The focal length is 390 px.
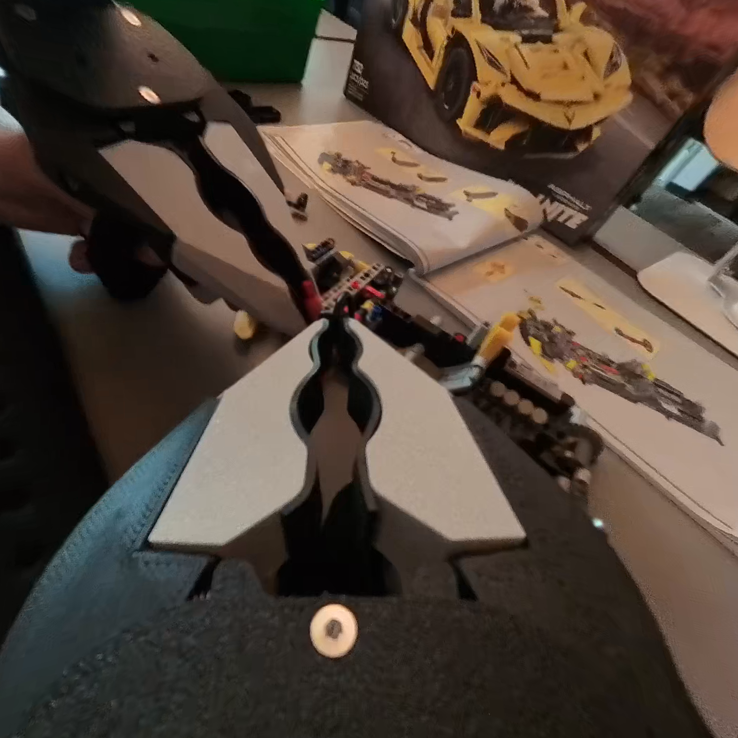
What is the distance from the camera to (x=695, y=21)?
1.033 ft

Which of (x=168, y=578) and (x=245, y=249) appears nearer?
(x=168, y=578)

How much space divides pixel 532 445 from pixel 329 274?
0.165 m

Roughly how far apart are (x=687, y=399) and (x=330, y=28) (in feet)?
2.924

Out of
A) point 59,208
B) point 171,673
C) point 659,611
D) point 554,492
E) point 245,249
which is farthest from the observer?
point 659,611

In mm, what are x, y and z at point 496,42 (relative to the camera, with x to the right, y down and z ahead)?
(128, -333, 401)

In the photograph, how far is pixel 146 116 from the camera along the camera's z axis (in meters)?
0.147

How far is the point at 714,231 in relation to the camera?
111.54 inches

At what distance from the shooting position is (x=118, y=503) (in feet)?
0.220

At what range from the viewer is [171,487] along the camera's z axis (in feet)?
0.232

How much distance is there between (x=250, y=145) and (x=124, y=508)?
0.554 ft

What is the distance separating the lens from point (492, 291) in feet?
1.075

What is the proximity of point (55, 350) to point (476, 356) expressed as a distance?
0.216 m

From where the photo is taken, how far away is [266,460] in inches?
3.05

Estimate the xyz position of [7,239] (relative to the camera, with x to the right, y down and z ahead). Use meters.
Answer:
(-0.205, -0.073, 0.202)

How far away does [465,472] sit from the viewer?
7.8 centimetres

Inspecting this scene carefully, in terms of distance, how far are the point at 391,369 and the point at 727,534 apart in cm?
25.4

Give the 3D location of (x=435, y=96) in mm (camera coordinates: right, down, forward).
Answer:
(76, -323, 461)

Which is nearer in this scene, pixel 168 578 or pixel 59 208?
pixel 168 578

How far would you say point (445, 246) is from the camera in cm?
32.6

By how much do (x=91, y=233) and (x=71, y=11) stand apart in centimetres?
8.0

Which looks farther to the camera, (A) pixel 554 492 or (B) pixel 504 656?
(A) pixel 554 492

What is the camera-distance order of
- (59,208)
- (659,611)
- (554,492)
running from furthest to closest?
(659,611) > (59,208) > (554,492)
